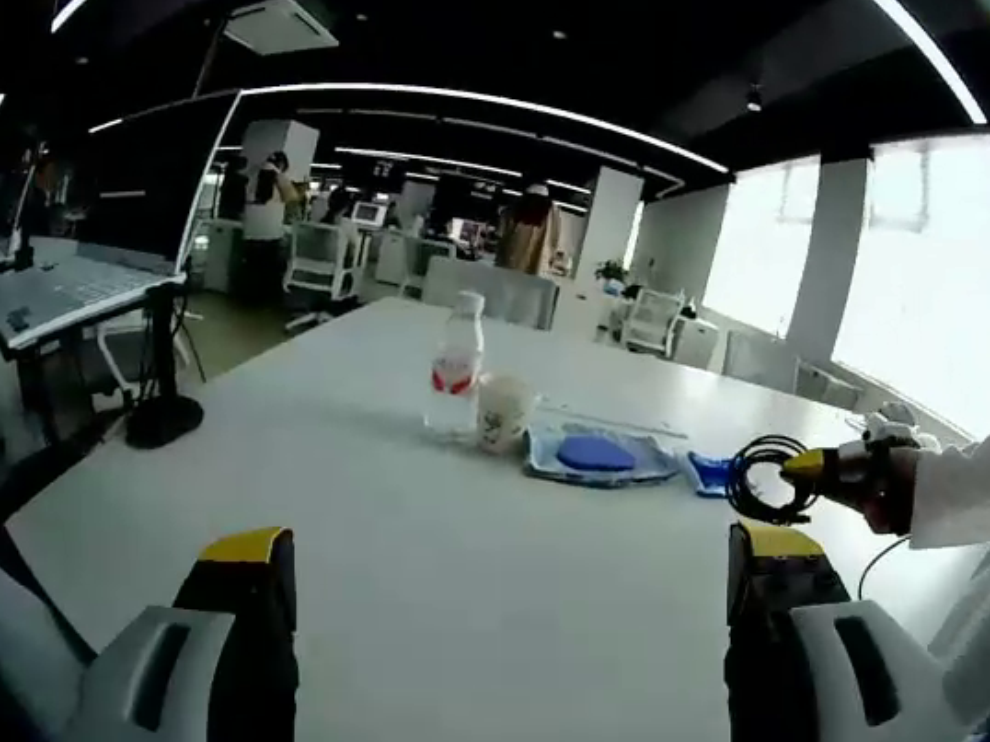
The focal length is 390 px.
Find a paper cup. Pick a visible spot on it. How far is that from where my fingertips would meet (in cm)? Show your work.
Where the fingertips would meet: at (504, 510), depth ≈ 12.4 cm
Paper cup: at (506, 400), depth ≈ 43.3 cm
Ahead = object depth − fingertip depth = 43.3 − 12.4 = 30.9 cm
Right of the fingertips ≈ -0.3 cm
Down from the fingertips ≈ -0.6 cm
Distance = √(ahead² + right² + down²) = √(30.9² + (-0.3)² + (-0.6)²) = 30.9 cm
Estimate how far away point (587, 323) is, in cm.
342.7
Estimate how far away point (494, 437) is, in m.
0.450
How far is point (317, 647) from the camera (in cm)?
16.9
